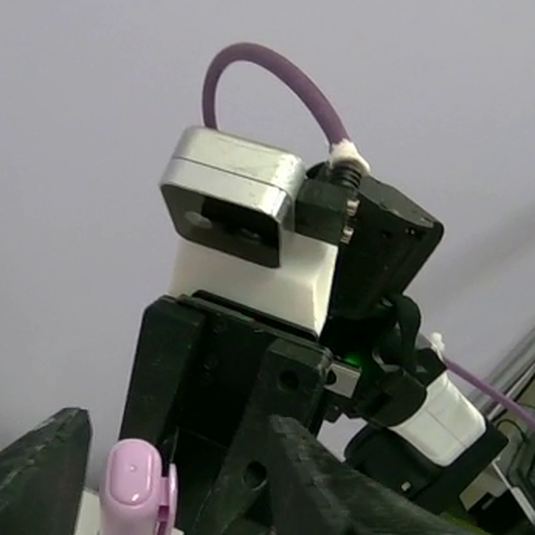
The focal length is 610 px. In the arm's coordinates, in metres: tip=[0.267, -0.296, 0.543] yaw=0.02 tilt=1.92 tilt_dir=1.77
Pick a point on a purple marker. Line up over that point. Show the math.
Purple marker: at (138, 495)
Spot straight below the gripper: (161, 446)
Error right in the picture: about -0.002 m
Error up in the picture: about -0.014 m
Picture right, in the arm's axes = (cos(yaw), sin(yaw)) = (cos(0.02), sin(0.02)) = (1.000, 0.020)
Picture up, in the arm's axes = (-sin(yaw), cos(yaw)) = (-0.020, 1.000)
Move = error right * picture right + error up * picture up = -0.002 * (1.000, 0.020) + (-0.014) * (-0.020, 1.000) = (-0.002, -0.014) m
Target = tip + move = (0.267, -0.296) + (-0.002, -0.014) = (0.265, -0.310) m
Length of the move = sqrt((-0.002)^2 + (-0.014)^2) = 0.014 m
Lined up before the move (within 0.02 m)? 0.014 < 0.02, so yes
